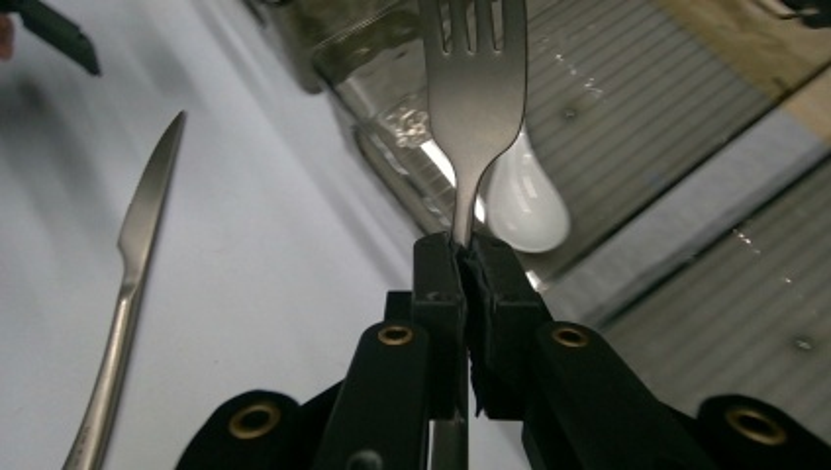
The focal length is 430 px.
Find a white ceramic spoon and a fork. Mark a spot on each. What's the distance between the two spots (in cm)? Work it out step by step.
White ceramic spoon: at (526, 220), depth: about 23.7 cm
Fork: at (477, 67), depth: about 9.4 cm
Offset in the image plane: about 5.6 cm
Depth offset = 23.7 - 9.4 = 14.3 cm
Straight-line distance = sqrt(offset in the image plane^2 + depth offset^2) = sqrt(5.6^2 + 14.3^2) = 15.4 cm
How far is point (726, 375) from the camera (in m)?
0.22
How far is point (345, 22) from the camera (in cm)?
25.0
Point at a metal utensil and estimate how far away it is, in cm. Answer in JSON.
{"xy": [142, 218], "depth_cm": 26.3}
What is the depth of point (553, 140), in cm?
26.7
